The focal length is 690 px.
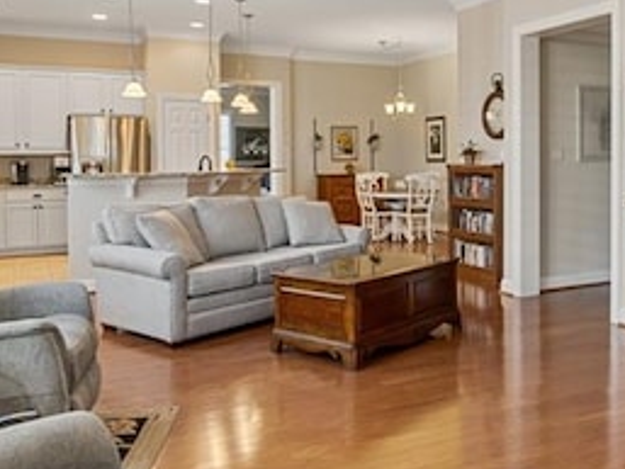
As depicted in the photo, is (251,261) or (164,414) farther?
(251,261)

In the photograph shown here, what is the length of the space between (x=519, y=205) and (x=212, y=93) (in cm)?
381

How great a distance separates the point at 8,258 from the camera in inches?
352

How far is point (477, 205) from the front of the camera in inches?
261

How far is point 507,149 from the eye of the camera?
19.2 feet

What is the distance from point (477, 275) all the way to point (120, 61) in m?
5.61

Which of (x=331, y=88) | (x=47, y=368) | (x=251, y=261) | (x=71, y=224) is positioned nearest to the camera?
(x=47, y=368)

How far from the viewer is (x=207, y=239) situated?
5566 mm

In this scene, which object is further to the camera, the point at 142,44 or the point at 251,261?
the point at 142,44

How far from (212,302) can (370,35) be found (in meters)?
5.76

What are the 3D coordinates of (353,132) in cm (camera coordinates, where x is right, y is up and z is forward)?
(70, 169, 1115)

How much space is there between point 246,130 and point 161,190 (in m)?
4.50

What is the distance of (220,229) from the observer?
563cm

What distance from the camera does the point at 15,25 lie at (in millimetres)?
8833

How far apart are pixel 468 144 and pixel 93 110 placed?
4998 mm

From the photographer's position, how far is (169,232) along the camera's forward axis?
16.5 feet

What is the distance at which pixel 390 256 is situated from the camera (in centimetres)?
514

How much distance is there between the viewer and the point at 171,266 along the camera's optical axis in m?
4.67

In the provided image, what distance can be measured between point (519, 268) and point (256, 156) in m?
6.52

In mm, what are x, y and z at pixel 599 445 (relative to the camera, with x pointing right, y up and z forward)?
(1235, -895, 2962)

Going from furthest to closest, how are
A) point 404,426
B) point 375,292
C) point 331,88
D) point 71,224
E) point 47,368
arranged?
point 331,88 → point 71,224 → point 375,292 → point 404,426 → point 47,368

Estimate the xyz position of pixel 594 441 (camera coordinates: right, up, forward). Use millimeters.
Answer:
(1234, -888, 3010)

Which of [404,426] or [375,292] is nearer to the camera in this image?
[404,426]
